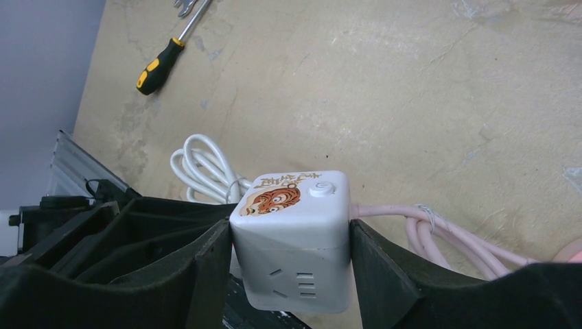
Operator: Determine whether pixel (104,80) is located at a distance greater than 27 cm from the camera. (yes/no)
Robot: yes
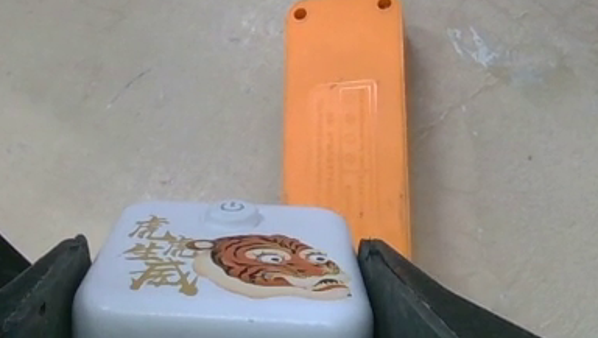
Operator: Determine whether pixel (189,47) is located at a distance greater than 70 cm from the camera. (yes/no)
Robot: no
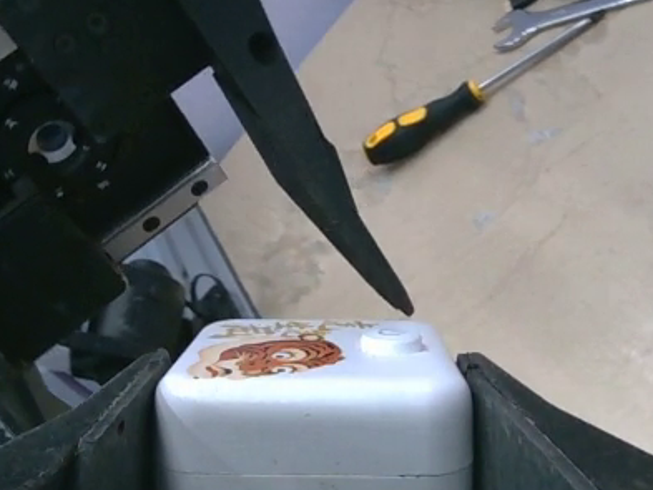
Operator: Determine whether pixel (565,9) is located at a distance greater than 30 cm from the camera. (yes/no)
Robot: yes
